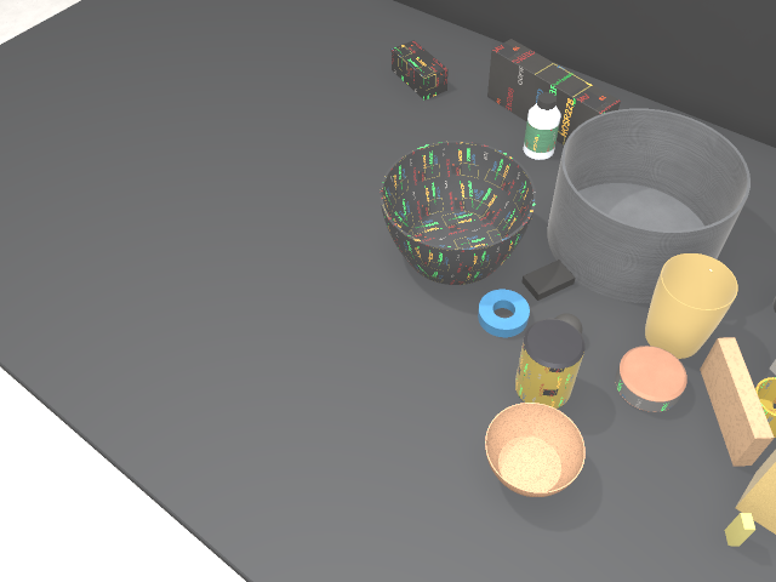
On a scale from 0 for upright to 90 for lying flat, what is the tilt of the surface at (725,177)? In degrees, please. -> 0
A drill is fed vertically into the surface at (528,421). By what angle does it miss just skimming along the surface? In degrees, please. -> 24
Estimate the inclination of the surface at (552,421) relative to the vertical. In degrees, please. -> 18
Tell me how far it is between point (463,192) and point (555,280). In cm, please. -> 21.3
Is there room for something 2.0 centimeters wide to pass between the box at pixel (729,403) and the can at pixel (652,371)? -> Yes
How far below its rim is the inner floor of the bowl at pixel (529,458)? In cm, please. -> 5.0
